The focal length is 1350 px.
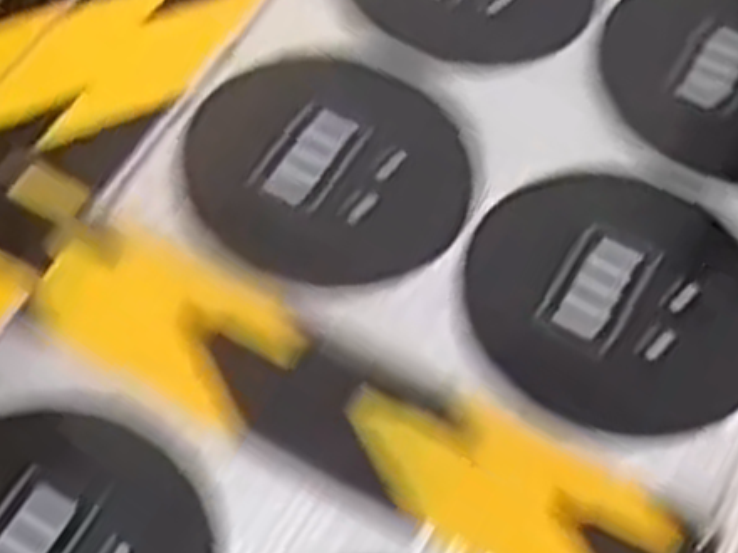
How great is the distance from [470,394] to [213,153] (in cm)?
15.6

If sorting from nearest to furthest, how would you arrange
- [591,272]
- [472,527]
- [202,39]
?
[472,527] → [591,272] → [202,39]

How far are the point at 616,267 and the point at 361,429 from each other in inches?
5.01

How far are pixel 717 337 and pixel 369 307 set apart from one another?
139 millimetres

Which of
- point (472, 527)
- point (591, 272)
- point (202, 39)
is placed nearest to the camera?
point (472, 527)

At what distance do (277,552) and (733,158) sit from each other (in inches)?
10.25

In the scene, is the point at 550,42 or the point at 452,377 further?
the point at 550,42

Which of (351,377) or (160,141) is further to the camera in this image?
(160,141)

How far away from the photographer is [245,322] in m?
0.537

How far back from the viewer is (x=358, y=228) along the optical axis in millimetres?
561

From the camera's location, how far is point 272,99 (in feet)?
1.956

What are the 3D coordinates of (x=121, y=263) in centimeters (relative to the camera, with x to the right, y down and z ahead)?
(-10.0, -0.5, 54.8)

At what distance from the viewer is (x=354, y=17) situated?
24.21 inches

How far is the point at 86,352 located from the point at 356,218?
0.406 feet

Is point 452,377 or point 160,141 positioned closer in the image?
point 452,377

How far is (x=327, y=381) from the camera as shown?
0.522 m

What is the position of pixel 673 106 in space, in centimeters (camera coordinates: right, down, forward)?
(13.6, -7.6, 60.4)

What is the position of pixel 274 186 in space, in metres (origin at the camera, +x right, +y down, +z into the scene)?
(-0.040, -0.038, 0.572)

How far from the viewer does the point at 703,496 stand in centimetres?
50.5

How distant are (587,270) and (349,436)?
0.397 ft

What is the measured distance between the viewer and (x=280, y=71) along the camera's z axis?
60.2 centimetres

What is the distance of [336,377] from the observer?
523 mm

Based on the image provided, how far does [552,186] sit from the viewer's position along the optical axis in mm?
578
